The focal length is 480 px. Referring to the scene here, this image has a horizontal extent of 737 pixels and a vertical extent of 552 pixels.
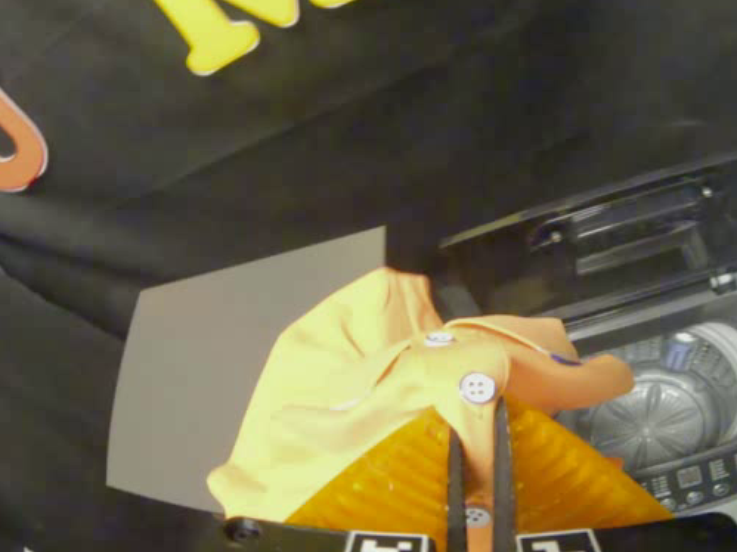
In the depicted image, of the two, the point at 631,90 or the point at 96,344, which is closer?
the point at 631,90

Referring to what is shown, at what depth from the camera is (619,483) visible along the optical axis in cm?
8.8

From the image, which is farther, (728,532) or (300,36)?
(300,36)

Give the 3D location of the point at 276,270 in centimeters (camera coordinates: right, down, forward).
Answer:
(-9.3, -0.4, 47.3)

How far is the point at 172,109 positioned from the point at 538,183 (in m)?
0.72

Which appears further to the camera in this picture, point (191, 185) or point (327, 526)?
point (191, 185)

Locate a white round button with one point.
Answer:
(477, 388)

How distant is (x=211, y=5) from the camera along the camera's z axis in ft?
1.55

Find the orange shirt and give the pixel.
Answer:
[368,387]

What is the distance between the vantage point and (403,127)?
2.421ft

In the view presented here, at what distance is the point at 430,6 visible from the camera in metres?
0.53

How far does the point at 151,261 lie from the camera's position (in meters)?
0.99

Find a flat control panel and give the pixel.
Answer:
(728, 475)

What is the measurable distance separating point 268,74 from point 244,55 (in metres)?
0.05

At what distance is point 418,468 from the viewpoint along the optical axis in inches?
4.26

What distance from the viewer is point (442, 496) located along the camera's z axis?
96 millimetres

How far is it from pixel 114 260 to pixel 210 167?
42.3 centimetres

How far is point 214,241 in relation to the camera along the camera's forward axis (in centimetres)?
95.2

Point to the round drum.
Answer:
[686, 403]

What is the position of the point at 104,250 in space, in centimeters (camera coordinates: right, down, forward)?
(-60.0, -4.0, 94.0)

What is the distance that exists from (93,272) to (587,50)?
3.830 ft
